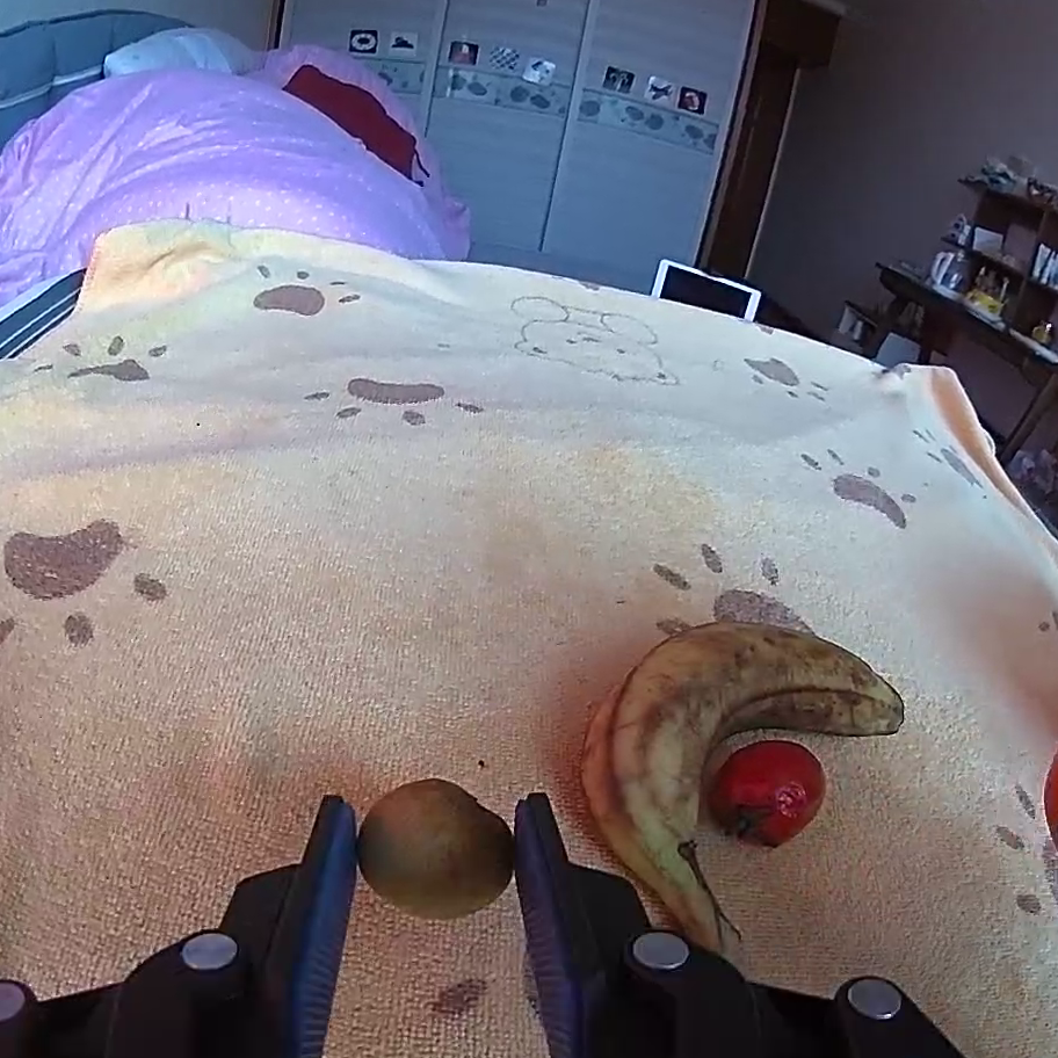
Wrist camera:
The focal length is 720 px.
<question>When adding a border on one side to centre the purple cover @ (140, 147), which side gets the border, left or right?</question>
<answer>left</answer>
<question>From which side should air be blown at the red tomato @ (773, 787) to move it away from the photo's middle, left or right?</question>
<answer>left</answer>
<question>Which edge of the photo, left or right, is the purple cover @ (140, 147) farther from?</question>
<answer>right</answer>
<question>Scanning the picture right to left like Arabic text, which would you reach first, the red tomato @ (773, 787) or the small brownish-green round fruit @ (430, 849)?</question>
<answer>the red tomato</answer>
